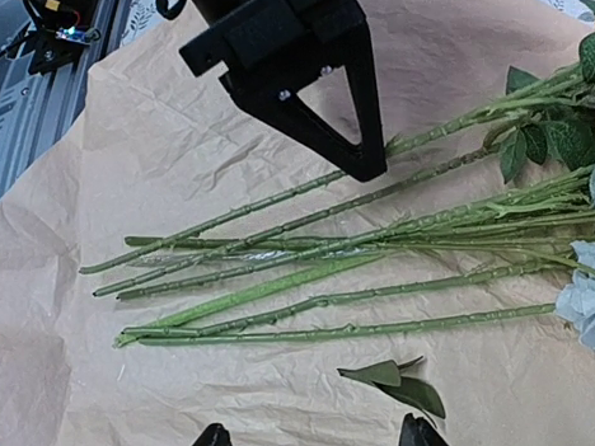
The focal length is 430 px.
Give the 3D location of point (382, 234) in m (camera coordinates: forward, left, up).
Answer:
(0.222, -0.044, -0.006)

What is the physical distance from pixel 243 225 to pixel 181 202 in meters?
0.049

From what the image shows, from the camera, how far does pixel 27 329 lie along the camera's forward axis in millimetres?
256

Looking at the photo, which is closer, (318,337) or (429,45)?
(318,337)

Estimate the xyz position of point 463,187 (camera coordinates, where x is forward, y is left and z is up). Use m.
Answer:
(0.254, -0.102, 0.022)

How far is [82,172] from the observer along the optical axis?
0.994ft

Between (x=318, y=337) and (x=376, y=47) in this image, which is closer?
(x=318, y=337)

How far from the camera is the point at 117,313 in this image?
0.260m

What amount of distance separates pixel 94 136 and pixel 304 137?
0.643 ft

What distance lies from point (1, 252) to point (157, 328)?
5.55 inches

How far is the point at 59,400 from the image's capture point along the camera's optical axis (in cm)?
23.1

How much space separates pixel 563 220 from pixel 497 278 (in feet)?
0.176

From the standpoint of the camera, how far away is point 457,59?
0.976 ft

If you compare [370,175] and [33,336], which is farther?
[33,336]

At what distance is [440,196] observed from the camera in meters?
0.254

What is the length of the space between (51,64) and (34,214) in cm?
20.3

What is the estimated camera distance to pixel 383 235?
222mm

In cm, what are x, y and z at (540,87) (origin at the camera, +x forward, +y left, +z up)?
(21.8, -14.2, 8.0)

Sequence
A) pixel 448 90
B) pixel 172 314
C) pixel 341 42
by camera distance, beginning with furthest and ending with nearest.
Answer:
pixel 448 90, pixel 172 314, pixel 341 42

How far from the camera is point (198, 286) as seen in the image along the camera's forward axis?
0.256 meters

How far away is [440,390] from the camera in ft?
0.664

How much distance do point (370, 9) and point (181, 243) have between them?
0.760 feet

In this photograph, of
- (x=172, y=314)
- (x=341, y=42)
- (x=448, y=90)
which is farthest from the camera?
(x=448, y=90)
